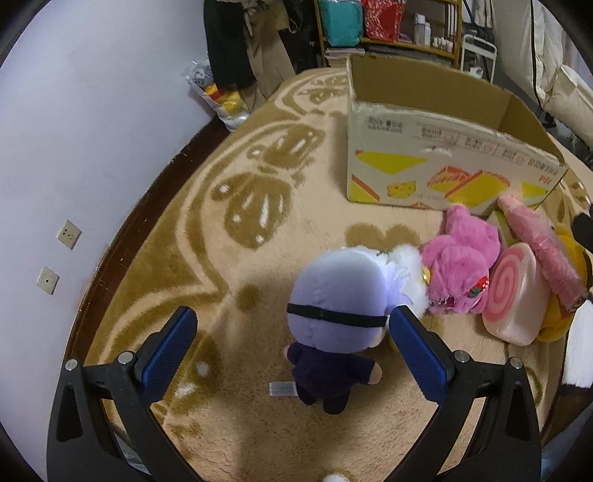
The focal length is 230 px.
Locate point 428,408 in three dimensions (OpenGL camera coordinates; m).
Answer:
(0.102, -0.125, -0.115)

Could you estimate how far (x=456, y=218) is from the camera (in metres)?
0.170

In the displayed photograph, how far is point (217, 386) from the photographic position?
145mm

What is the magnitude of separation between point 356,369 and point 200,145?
126.4 cm

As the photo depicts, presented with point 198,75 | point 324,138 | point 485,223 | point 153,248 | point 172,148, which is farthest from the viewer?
point 172,148

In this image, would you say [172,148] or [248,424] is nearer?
[248,424]

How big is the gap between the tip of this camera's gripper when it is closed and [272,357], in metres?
0.059

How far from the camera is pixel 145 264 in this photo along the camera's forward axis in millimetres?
231

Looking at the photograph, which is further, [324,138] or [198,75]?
[198,75]

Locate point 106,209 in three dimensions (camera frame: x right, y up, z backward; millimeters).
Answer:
(-769, 134, -703)

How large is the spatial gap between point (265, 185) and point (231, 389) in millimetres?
213

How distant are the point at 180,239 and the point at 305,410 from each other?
0.707 feet

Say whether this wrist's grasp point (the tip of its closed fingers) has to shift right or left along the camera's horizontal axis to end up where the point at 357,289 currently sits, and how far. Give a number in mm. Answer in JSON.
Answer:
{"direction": "right", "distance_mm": 35}

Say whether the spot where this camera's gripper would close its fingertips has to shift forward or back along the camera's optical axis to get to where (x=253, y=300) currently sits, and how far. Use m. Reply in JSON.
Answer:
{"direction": "forward", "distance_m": 0.051}

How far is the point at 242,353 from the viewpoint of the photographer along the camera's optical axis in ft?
0.520

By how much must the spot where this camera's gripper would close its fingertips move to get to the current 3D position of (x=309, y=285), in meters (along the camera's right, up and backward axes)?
(0.009, 0.010, 0.002)

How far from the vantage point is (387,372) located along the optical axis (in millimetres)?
136

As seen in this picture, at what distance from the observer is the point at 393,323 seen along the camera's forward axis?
9.9 centimetres

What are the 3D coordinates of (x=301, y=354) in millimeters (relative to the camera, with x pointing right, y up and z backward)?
(6, -71, -133)

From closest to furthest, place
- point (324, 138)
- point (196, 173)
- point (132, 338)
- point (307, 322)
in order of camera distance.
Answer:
point (307, 322) < point (132, 338) < point (324, 138) < point (196, 173)

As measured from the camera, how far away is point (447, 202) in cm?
18.9

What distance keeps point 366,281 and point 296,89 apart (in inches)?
18.56

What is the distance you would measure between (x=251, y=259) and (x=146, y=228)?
0.947 metres

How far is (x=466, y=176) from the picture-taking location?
0.152 meters

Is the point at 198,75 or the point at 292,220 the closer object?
the point at 292,220

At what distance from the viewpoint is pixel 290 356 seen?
14.2 cm

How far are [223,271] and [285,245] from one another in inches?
2.65
